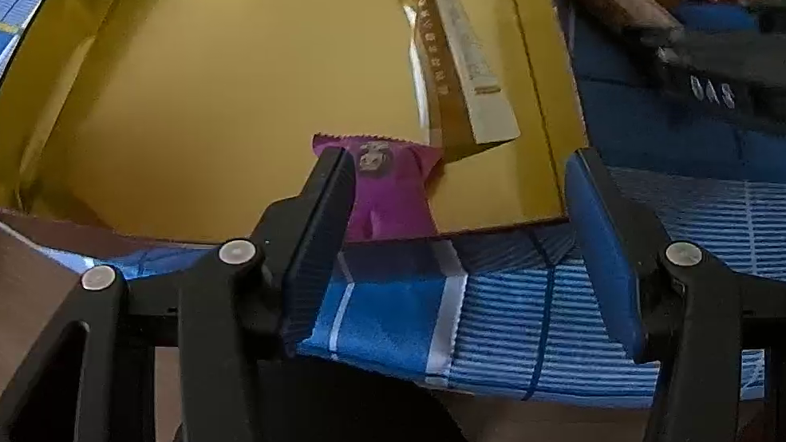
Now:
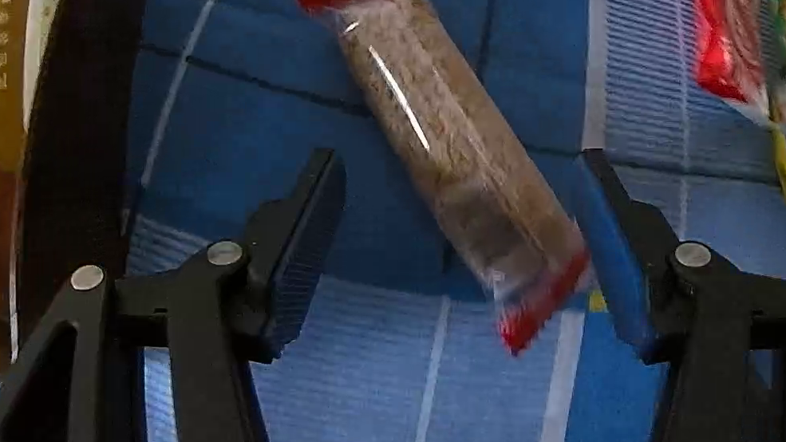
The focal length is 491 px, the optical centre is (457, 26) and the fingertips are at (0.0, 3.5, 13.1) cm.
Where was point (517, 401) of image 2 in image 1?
out of view
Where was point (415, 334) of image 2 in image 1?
[735, 202]
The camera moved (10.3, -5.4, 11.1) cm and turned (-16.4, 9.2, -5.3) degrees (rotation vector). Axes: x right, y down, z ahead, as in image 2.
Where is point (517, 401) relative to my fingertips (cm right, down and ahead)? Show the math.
In image 1: out of view, so can't triangulate
Estimated depth ≈ 11.1 cm
Right of the camera ≈ 1.7 cm
Down from the camera ≈ 10.9 cm
Offset = (right, down, depth) − fingertips = (1.7, 10.9, 11.1) − (0.0, 3.5, 13.1) = (1.7, 7.4, -2.0) cm
Would the fingertips close on that exact spot? no
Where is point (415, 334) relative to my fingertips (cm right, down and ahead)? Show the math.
In image 1: (735, 202)
Lens distortion: large, but it has little effect on this depth
With the camera's turn undone = (735, 202) rotated by (16.4, -9.2, 5.3) degrees = (617, 66)
Shift in y = 66 − 334 = -268 px
Pixels from centre = 66 − 26 = 40 px
Depth = (focal length × move down − pixels from centre × move ahead) / shift = (491 × (-5.4) − 40 × 11.1) / (-268) = (-2651.4 − 444) / (-268) = -3095.4 / (-268) = 11.6 cm
Right of the camera ≈ -1.2 cm
Down from the camera ≈ 8.6 cm
Offset = (right, down, depth) − fingertips = (-1.2, 8.6, 11.6) − (0.0, 3.5, 13.1) = (-1.2, 5.1, -1.5) cm
Would the fingertips close on that exact spot? no
